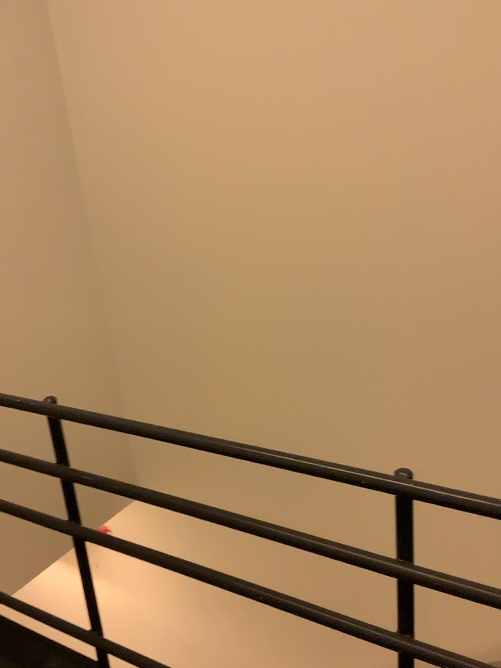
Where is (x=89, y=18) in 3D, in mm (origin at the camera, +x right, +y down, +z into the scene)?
(-650, -1270, 2770)

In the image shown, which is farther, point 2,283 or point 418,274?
point 2,283

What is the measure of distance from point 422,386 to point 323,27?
129cm

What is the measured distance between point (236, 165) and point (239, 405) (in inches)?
40.5

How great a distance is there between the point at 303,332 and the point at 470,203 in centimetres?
82

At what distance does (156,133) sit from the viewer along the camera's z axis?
2774 millimetres

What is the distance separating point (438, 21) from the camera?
6.81 ft

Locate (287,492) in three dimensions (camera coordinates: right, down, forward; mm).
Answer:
(168, 715, 3058)

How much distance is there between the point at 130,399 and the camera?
3302mm

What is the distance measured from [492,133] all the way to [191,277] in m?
1.33

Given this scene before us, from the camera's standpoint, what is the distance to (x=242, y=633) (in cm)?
353

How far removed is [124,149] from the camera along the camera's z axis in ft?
9.47

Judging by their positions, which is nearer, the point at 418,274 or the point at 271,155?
the point at 418,274

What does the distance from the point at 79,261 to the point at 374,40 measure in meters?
1.62

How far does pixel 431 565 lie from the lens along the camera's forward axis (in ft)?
8.89

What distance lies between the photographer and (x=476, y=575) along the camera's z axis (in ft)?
8.48

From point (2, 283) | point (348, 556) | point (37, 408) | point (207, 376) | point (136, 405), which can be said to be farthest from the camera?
point (136, 405)

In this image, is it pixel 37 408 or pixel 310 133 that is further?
pixel 310 133

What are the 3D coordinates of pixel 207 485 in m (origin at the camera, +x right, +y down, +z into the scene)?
(-0.21, 0.73, 3.27)

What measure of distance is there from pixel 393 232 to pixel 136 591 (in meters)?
2.74

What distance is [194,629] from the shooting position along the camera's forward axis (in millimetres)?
3718

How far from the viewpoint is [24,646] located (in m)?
2.10

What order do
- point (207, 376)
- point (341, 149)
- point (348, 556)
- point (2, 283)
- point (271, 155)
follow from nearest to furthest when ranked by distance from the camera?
point (348, 556), point (341, 149), point (271, 155), point (2, 283), point (207, 376)
